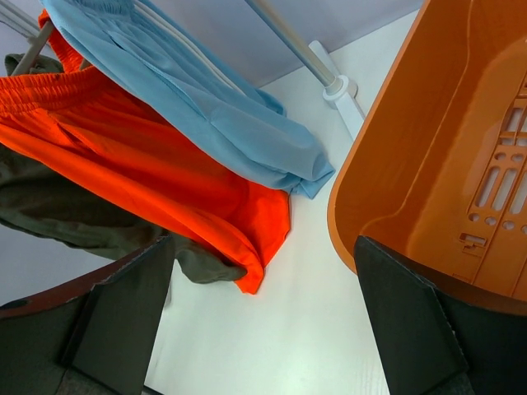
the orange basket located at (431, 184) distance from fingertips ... 304 millimeters
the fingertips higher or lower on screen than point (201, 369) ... higher
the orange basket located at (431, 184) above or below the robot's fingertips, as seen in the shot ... above
